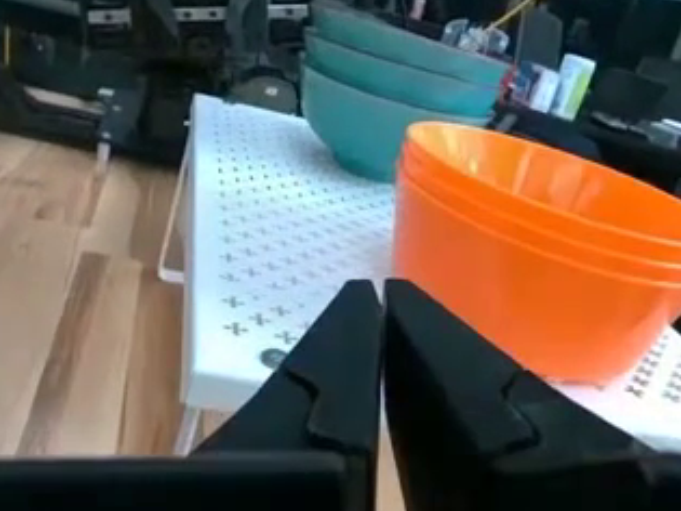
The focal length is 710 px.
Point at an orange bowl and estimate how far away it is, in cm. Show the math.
Position in the image: (576, 317)
Opposite edges: (395, 249), (655, 336)
Span in the image = sqrt((655 - 395)^2 + (336 - 249)^2) = 274 px
Real span ≈ 8.7 cm
Distance = focal length * real span / span in the image = 710 * 8.7 / 274 = 22.5 cm
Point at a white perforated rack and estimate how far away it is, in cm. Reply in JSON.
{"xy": [288, 219], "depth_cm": 29.6}
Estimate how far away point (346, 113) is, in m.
0.376
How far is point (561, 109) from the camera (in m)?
2.677
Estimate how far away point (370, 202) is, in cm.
35.5
